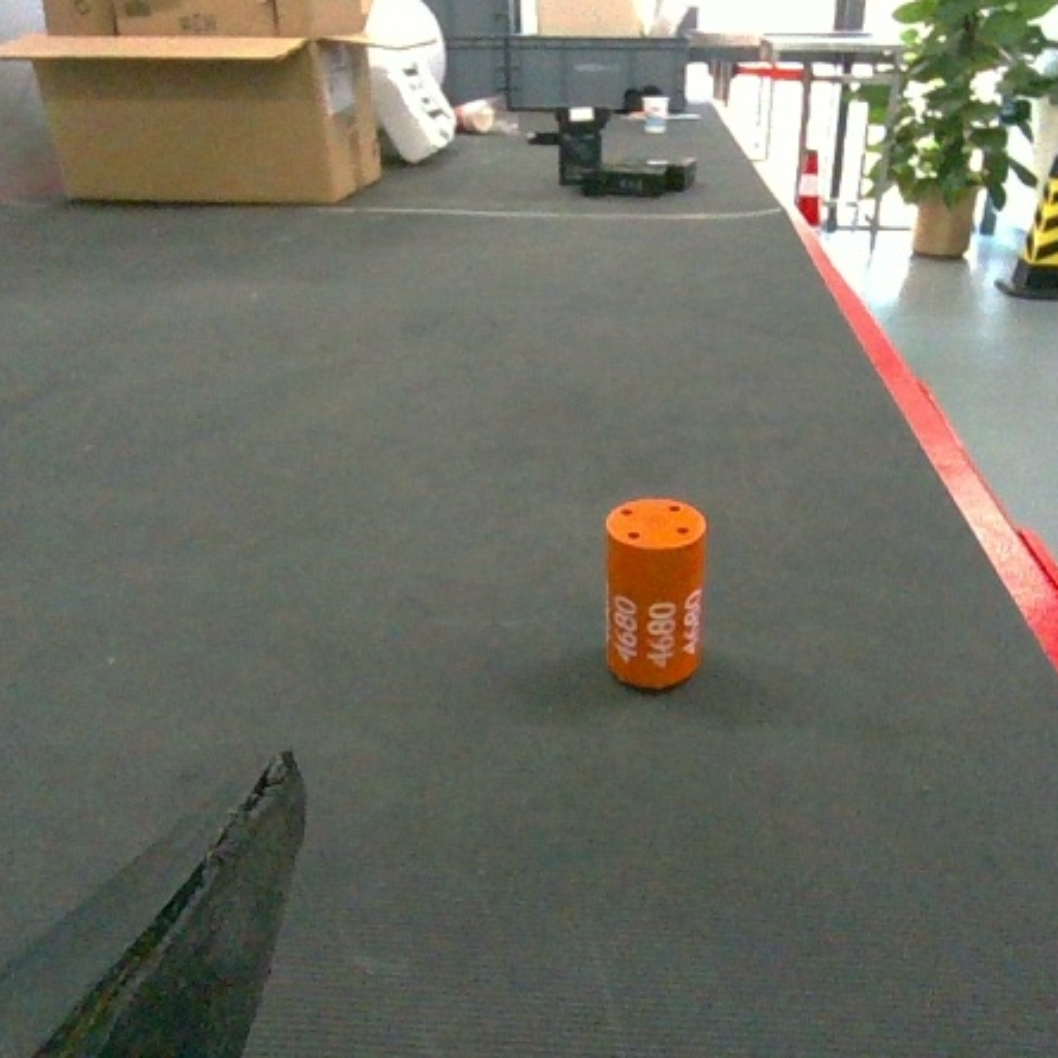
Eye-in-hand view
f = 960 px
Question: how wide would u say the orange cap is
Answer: That'd be about 4.2cm.

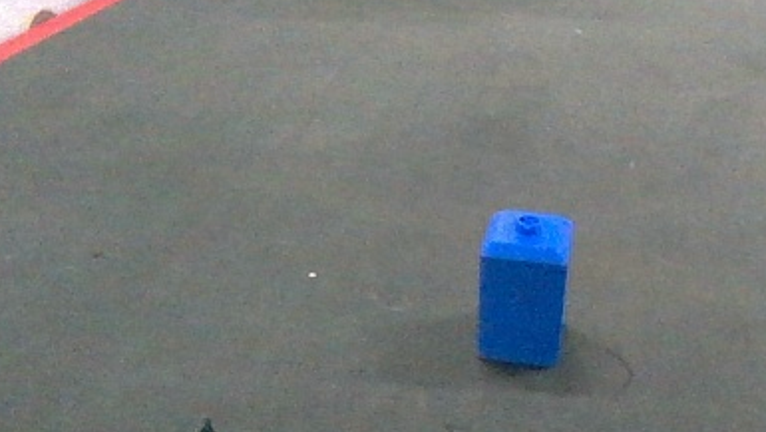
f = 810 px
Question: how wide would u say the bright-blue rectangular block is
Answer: That'd be about 4.4cm.

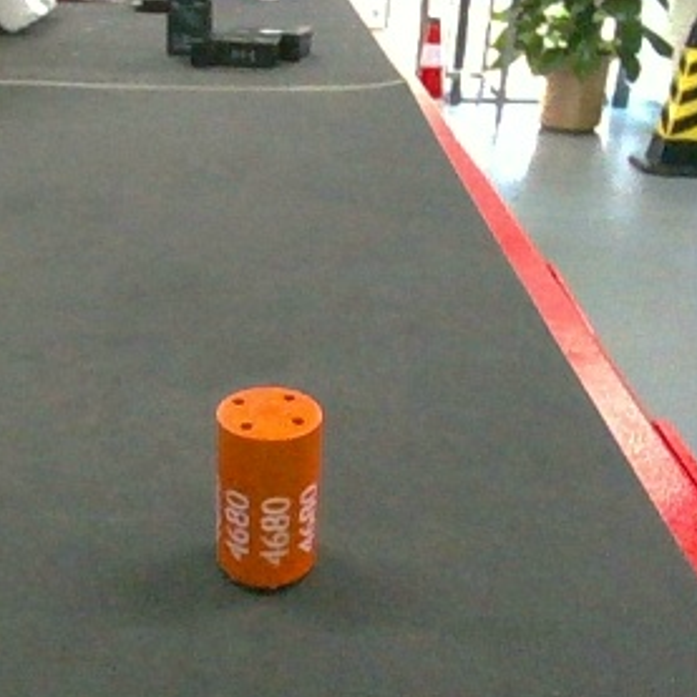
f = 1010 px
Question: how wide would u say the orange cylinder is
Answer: That'd be about 4.3cm.

